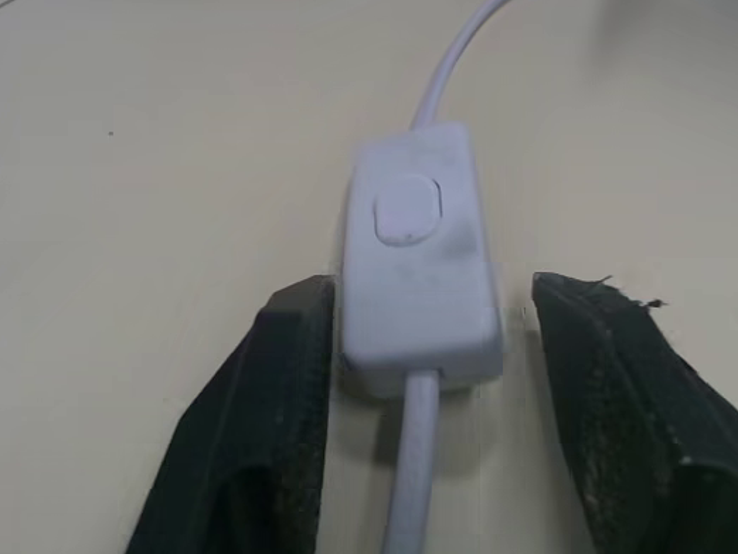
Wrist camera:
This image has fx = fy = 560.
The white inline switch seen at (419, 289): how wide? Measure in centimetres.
~2.5 centimeters
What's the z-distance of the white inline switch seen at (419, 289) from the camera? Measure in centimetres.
~9.1 centimeters
